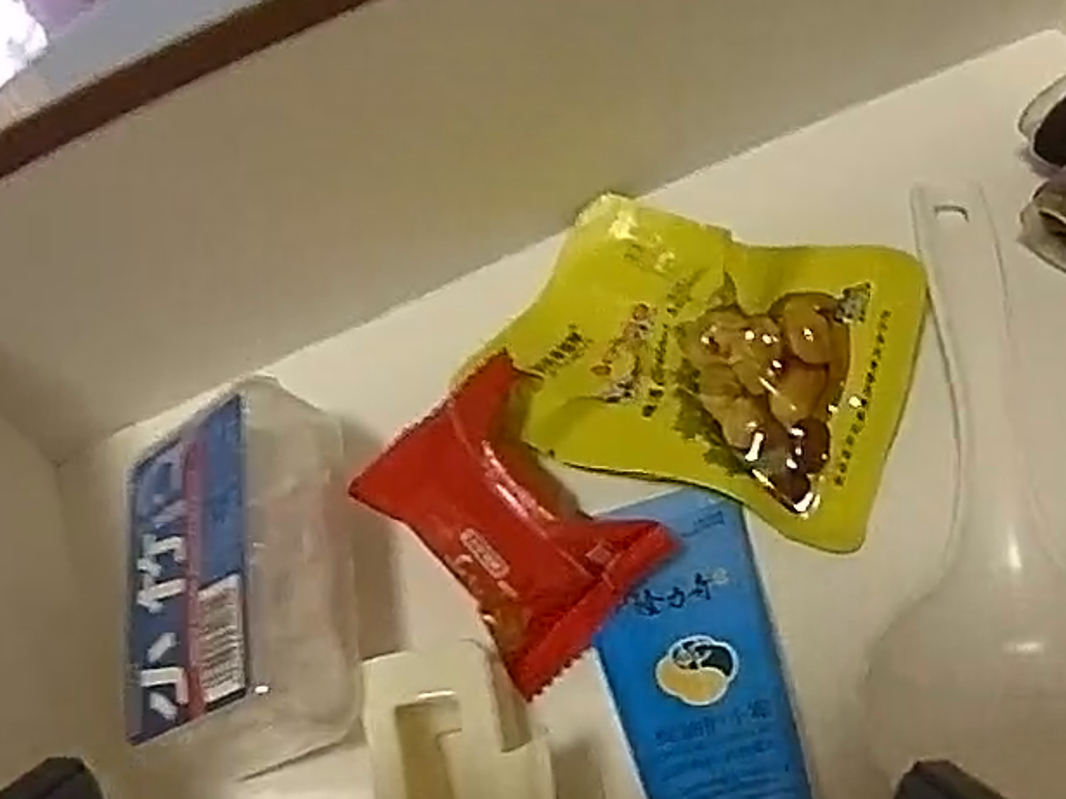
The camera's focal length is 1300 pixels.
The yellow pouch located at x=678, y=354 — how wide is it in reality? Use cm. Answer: Looks like 6.3 centimetres.
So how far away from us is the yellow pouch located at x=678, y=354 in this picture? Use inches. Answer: The camera is 12.8 inches from the yellow pouch located at x=678, y=354.
